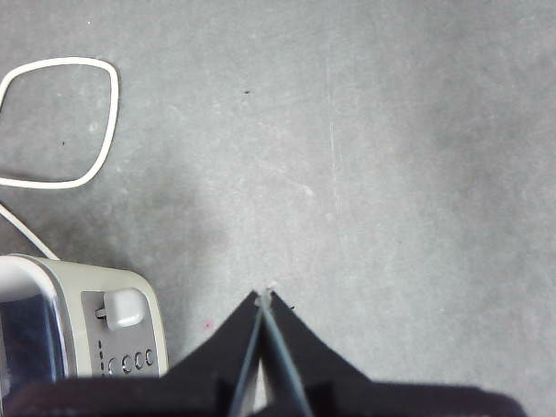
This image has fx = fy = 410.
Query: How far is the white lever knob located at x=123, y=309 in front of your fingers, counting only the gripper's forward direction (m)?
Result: 0.149 m
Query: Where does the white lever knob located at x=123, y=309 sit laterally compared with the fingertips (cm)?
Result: Left 10.9 cm
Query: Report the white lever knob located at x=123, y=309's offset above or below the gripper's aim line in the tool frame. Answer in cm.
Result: Down 10.3 cm
